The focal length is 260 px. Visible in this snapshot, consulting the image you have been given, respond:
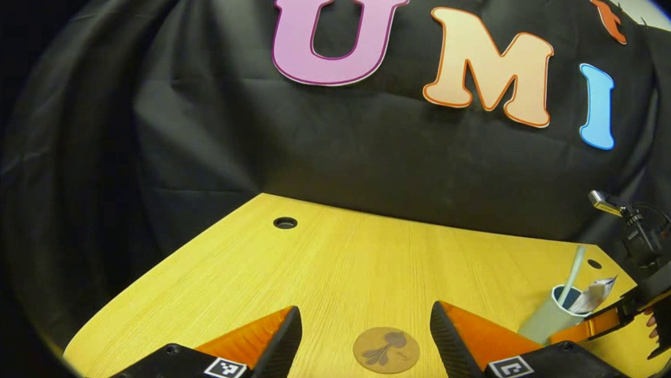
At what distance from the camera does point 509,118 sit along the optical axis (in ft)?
1.543

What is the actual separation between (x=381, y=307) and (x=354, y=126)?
42.8cm

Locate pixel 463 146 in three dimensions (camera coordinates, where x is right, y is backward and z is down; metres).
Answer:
(0.293, -0.522, -0.115)

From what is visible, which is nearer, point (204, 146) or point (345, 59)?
point (345, 59)

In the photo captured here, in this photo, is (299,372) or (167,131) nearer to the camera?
(299,372)

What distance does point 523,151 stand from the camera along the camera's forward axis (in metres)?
0.486

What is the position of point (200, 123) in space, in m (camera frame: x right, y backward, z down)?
(-0.357, -0.571, -0.195)

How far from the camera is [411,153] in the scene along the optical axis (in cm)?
55.7

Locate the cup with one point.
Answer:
(542, 320)

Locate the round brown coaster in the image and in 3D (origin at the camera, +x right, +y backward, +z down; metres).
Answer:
(385, 350), at (0.053, -0.241, 0.219)

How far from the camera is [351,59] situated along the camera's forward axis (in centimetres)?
48.8

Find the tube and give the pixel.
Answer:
(595,293)

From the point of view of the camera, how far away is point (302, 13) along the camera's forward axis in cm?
46.5

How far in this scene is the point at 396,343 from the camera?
250 mm

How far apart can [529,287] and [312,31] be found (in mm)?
782

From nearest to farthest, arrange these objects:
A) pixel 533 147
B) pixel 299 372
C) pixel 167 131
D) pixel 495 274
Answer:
pixel 299 372, pixel 495 274, pixel 533 147, pixel 167 131

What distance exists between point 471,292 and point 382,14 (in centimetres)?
66.8

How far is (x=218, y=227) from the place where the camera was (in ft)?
1.577

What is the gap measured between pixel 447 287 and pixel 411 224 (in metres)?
0.252

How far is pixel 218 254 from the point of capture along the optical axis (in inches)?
15.64

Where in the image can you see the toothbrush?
(576,266)
